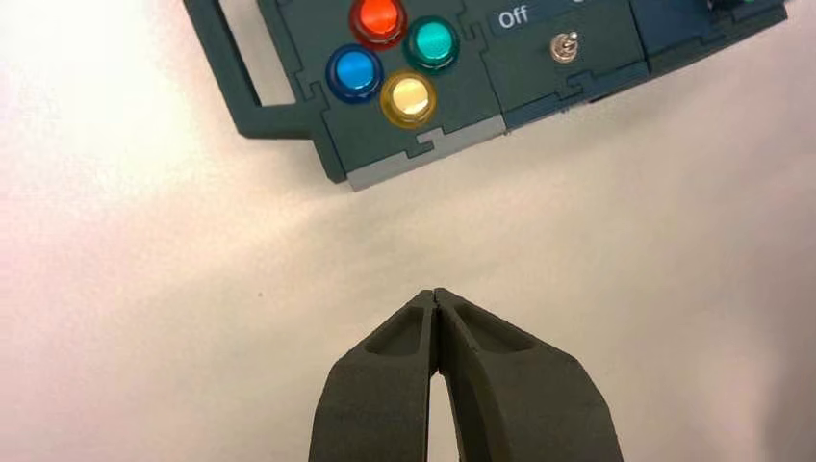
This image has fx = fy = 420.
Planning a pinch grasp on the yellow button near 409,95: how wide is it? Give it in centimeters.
3.2 centimeters
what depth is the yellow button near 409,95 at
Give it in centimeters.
24.0 centimeters
